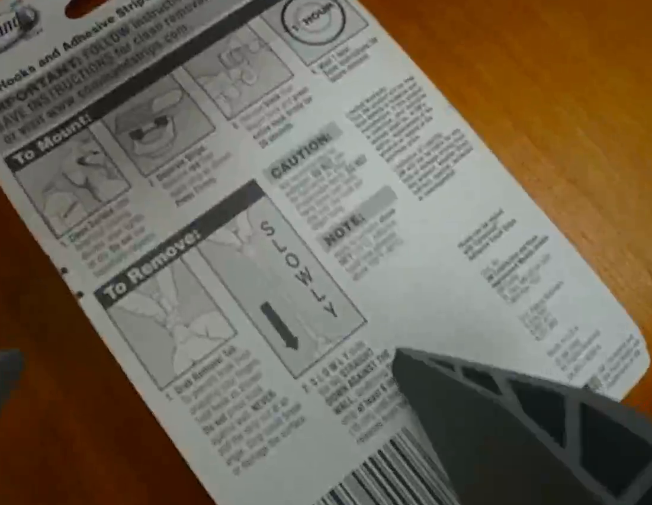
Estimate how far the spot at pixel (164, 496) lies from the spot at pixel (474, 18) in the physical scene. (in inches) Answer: 6.5 inches
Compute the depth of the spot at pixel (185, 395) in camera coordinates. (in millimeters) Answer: 116 millimeters
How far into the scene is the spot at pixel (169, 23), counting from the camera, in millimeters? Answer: 131 millimeters
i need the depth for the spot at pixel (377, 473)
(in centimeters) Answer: 12.6 centimeters
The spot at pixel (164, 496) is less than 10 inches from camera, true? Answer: yes
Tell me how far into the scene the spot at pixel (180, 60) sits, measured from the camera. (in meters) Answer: 0.129 meters
